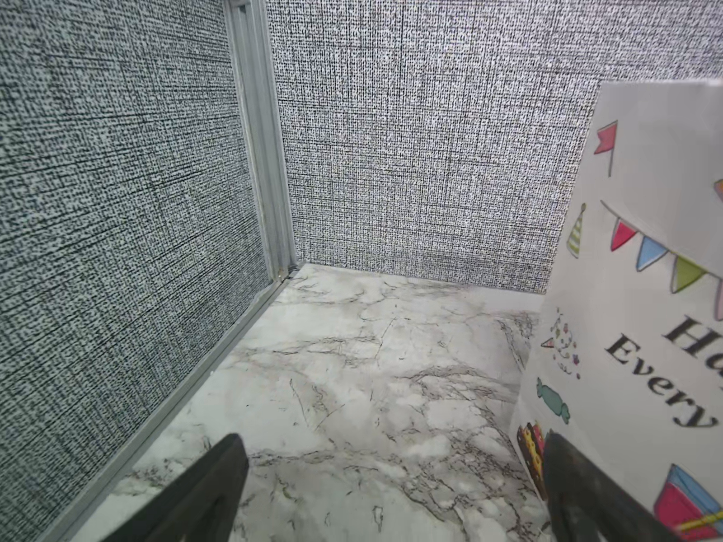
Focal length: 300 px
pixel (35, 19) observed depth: 238 millimetres
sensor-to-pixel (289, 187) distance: 538 millimetres
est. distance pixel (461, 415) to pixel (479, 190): 315 millimetres
